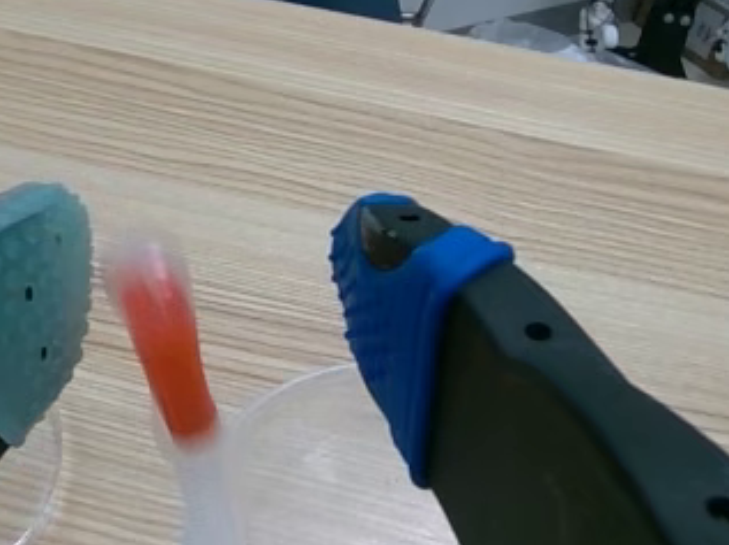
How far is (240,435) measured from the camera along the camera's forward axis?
27.2cm

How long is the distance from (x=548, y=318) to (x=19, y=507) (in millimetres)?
209

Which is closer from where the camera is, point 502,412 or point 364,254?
point 502,412

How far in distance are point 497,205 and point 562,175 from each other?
38 mm

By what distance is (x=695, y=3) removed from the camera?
5.186ft

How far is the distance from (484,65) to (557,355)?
373 mm

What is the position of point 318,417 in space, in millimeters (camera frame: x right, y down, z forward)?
(-15, 44, 281)

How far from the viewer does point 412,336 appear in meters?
0.088

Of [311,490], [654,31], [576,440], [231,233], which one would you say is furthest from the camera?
[654,31]

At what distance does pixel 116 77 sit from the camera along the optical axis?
38.2cm

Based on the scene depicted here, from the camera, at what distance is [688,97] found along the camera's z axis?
433mm

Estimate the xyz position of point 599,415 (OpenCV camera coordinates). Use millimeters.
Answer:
(16, 10, 65)

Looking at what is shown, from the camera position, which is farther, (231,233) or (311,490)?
(231,233)

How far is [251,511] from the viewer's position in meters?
0.256

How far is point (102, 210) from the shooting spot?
0.327 meters

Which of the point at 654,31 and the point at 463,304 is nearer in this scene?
the point at 463,304

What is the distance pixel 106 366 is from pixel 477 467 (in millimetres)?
220

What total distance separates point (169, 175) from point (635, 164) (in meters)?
0.198

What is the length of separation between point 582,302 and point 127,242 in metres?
0.163

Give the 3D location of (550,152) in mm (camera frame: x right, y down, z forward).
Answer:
(79, -52, 389)

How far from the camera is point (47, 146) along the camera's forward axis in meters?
0.346

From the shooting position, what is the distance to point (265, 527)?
0.832ft

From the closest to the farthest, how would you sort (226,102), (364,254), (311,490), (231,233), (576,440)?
1. (576,440)
2. (364,254)
3. (311,490)
4. (231,233)
5. (226,102)
